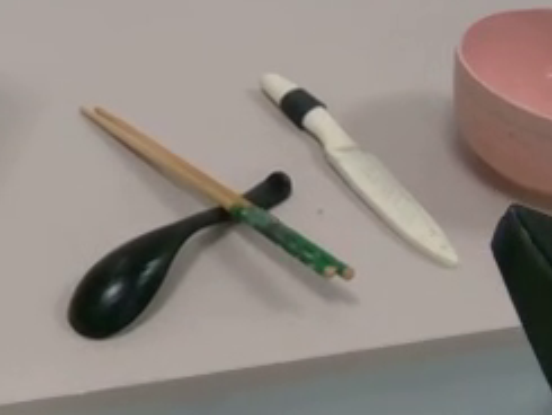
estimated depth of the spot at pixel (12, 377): 33 cm
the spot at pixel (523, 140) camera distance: 43 cm
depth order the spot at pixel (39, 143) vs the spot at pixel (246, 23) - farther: the spot at pixel (246, 23)
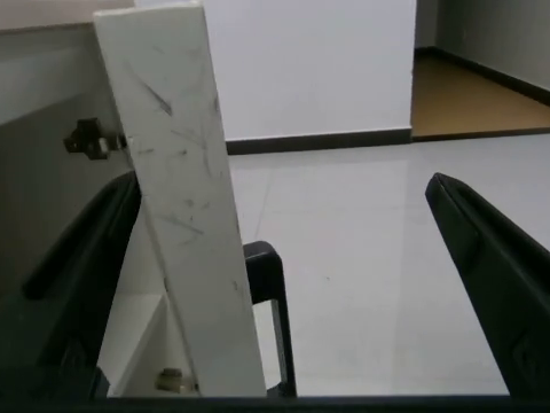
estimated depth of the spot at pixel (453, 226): 11 cm
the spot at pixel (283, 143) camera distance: 150 cm
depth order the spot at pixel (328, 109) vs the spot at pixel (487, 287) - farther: the spot at pixel (328, 109)
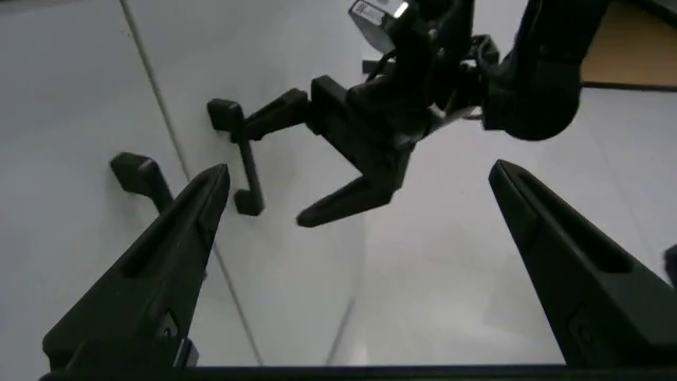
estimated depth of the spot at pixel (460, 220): 102 cm
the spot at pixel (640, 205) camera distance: 104 cm
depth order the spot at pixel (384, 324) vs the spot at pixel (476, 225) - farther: the spot at pixel (476, 225)
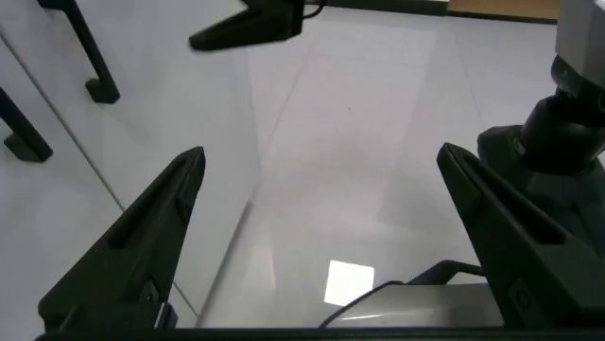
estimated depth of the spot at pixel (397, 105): 113 cm
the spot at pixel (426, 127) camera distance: 106 cm
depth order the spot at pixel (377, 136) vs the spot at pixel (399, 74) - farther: the spot at pixel (399, 74)
